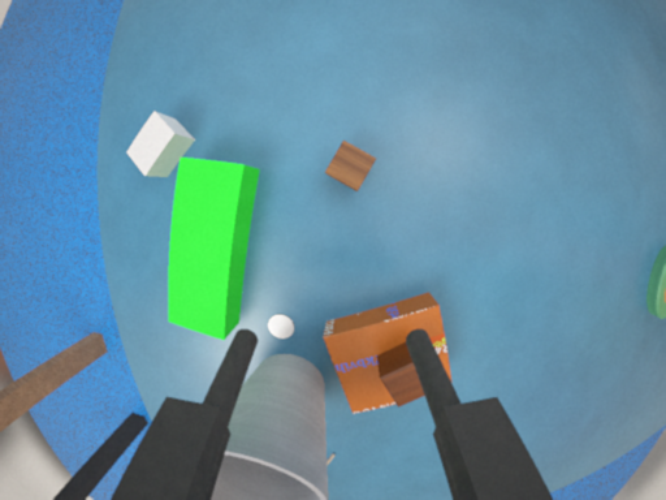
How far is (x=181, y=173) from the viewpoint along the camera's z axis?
162 millimetres

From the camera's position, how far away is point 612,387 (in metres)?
0.204

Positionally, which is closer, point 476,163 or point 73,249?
point 476,163

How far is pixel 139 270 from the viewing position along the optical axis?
0.211 m

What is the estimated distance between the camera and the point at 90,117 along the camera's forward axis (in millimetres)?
1086

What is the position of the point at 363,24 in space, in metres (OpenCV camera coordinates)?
(0.023, -0.167, 0.163)

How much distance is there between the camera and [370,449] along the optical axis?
23.0 cm

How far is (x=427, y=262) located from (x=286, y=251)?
0.100 m

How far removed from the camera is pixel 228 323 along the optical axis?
18.5cm

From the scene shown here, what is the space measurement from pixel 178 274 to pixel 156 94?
0.154m

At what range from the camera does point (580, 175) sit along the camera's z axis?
0.169 metres

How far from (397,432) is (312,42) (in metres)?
0.336

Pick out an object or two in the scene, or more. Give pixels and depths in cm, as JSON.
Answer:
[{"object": "cup", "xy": [277, 435], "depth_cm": 11.9}, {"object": "cube", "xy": [399, 375], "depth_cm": 15.0}, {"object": "coin", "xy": [281, 326], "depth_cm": 20.7}, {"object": "box", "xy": [376, 337], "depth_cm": 17.7}, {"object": "block", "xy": [350, 166], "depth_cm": 16.2}]

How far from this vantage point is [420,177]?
0.598 feet

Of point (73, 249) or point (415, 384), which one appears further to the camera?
point (73, 249)

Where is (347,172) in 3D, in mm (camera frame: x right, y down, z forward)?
(9, -46, 163)

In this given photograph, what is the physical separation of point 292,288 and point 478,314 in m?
0.144

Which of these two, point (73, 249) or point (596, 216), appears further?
point (73, 249)
